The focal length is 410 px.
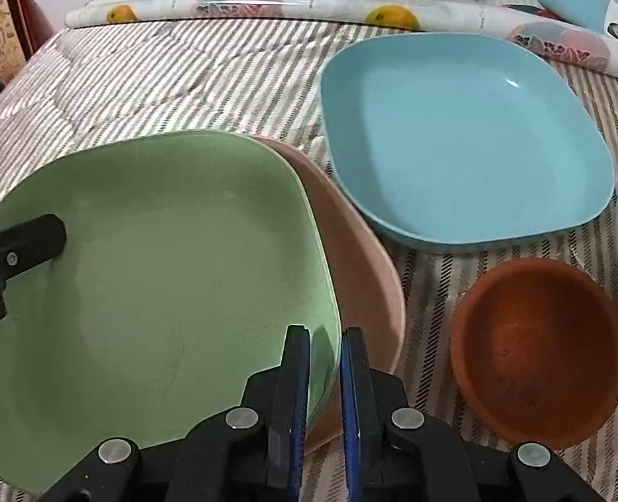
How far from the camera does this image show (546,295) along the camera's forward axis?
0.453 ft

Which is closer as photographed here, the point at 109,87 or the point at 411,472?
the point at 411,472

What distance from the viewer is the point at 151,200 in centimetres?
17.0

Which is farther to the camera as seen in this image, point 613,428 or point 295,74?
point 295,74

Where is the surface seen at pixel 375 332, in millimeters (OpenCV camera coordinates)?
(22, 27, 131)

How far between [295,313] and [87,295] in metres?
0.095

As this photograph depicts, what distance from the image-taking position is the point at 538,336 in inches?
5.58

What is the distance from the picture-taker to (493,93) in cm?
21.1

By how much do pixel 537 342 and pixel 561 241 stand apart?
0.195 feet

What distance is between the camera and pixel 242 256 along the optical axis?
0.156 meters

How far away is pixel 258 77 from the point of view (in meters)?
0.247

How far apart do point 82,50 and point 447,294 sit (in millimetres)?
367

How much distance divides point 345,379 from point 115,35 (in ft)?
1.201

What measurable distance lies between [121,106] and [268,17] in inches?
5.14

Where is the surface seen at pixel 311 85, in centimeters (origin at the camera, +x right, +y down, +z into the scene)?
(0.1, -10.2, 23.7)

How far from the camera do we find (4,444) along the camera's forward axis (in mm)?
105

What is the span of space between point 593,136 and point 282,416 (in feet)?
0.639

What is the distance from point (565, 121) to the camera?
18.3cm

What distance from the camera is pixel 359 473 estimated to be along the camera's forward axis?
6.8 cm

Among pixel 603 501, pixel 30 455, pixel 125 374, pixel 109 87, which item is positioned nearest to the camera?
pixel 603 501

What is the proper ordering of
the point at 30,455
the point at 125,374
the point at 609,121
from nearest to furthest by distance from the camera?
1. the point at 30,455
2. the point at 125,374
3. the point at 609,121

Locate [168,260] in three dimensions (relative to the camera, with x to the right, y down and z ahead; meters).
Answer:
(-0.058, 0.004, 0.162)

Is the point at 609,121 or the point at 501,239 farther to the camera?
the point at 609,121
